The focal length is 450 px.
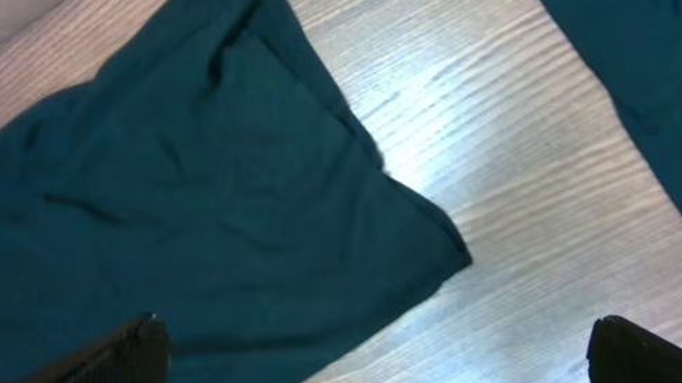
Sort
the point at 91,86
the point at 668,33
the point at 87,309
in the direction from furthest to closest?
the point at 87,309 > the point at 91,86 > the point at 668,33

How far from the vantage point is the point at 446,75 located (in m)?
0.392

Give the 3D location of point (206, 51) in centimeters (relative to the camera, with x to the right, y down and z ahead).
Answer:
(-12.4, -13.1, 42.5)

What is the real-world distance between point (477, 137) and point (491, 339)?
0.180m

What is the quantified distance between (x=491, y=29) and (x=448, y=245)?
19.5cm

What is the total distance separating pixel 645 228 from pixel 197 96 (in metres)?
0.419

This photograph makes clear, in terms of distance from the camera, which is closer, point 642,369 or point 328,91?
point 642,369

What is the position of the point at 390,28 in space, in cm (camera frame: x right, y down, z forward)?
(4.6, -14.9, 40.2)

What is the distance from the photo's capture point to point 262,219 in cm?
43.7

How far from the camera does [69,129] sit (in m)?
0.467

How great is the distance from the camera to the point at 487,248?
1.283 ft

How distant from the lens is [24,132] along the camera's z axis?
1.605ft

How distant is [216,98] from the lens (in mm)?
435

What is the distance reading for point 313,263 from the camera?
42.8 centimetres

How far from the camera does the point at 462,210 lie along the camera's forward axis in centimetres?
39.5

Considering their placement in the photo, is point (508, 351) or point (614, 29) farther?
point (508, 351)

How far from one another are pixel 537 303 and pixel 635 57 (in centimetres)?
22.5

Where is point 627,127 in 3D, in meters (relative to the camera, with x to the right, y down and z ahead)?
(0.242, -0.053, 0.357)

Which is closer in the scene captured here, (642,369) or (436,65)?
(642,369)

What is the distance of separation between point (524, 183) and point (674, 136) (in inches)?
4.96

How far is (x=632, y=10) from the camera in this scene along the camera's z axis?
0.346 m

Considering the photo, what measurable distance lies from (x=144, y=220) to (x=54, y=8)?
0.244m

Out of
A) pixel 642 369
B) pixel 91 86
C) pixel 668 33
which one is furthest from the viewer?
pixel 91 86
